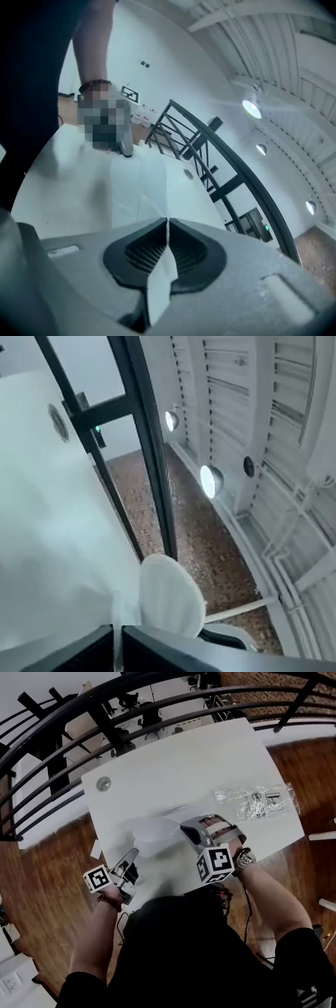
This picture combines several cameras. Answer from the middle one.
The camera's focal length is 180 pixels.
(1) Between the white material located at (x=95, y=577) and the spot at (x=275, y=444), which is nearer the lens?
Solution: the white material located at (x=95, y=577)
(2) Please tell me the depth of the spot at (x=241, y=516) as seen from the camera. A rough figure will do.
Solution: 402 cm
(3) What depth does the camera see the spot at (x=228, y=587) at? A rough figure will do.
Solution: 296 cm
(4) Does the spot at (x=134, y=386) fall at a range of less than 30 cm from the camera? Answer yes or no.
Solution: no
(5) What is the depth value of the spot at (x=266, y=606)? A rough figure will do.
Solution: 261 cm
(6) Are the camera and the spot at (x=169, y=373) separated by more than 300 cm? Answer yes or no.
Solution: yes
